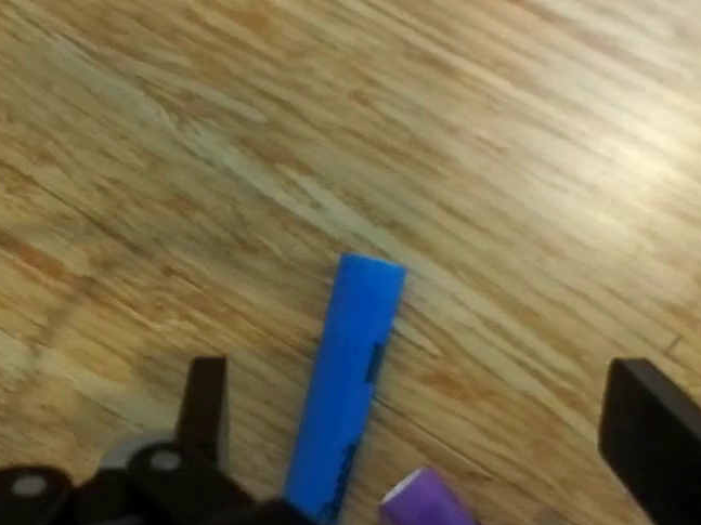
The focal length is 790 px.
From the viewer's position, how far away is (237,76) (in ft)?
0.77

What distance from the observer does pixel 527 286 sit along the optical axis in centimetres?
22.2

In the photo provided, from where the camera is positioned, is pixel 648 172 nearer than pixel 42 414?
Yes

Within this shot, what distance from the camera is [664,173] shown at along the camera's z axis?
0.22 metres

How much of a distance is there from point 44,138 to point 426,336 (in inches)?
5.25

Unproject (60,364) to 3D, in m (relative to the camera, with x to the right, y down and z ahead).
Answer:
(-0.092, 0.032, 0.242)

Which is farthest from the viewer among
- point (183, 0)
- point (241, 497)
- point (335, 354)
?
point (183, 0)

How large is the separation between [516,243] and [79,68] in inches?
5.58

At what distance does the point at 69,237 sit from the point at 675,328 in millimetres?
176

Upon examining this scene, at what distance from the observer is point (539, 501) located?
0.716 ft

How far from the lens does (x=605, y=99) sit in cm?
22.1

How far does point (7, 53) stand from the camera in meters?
0.25

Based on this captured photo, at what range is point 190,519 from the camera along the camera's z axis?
0.329ft

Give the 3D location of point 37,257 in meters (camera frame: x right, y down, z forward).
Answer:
(-0.099, -0.002, 0.244)

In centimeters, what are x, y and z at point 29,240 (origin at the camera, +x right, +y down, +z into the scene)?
(-10.2, -0.7, 24.5)

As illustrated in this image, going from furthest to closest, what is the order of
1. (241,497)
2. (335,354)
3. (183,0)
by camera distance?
(183,0) → (335,354) → (241,497)

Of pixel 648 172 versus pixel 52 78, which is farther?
pixel 52 78

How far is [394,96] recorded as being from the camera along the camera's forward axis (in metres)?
0.23

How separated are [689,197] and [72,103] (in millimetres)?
179

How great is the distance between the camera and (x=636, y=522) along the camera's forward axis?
21.5 cm

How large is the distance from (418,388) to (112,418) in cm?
9.5

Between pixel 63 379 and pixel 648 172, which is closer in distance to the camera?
pixel 648 172

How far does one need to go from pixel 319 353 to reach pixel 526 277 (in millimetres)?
60
